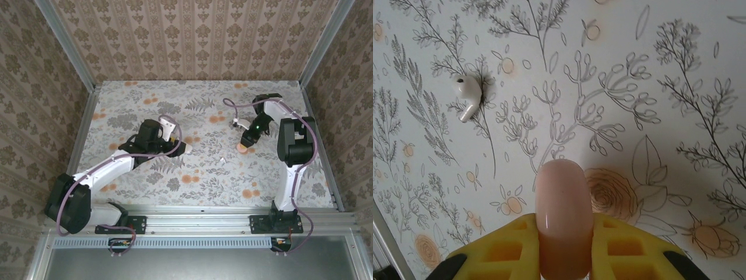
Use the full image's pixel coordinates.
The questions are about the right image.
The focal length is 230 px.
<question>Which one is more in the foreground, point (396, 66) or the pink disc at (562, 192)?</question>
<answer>the pink disc at (562, 192)</answer>
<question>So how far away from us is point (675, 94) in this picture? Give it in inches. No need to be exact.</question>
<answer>4 inches</answer>
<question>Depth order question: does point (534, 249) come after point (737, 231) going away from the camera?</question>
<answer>no</answer>
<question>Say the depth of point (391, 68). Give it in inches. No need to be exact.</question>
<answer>7 inches</answer>
